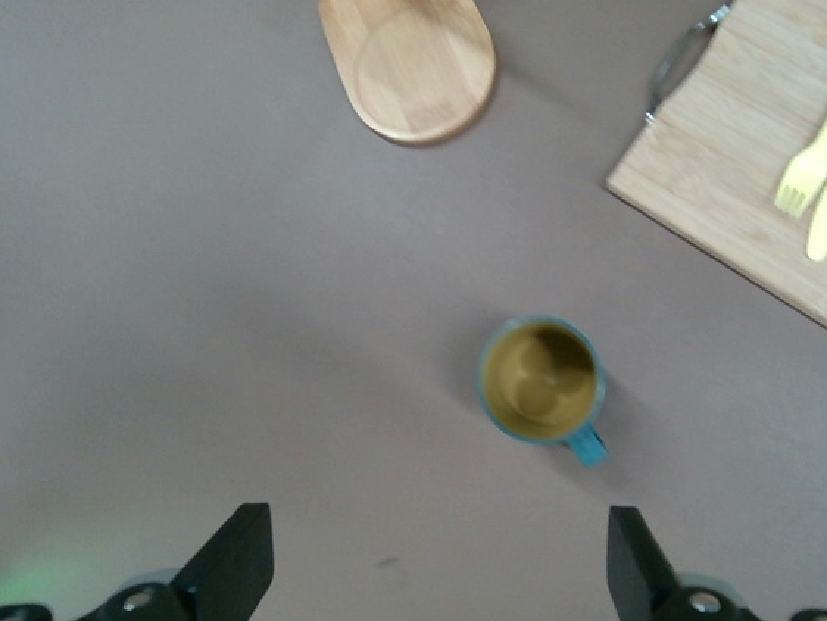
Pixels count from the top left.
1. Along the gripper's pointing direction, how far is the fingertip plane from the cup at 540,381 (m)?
0.272 meters in the pointing direction.
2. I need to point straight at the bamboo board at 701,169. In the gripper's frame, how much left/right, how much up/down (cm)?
The gripper should go 18.6 centimeters right and 15.7 centimeters up.
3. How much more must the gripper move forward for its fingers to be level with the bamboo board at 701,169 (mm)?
Still 296 millimeters.
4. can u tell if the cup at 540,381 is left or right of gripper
Right, no doubt.
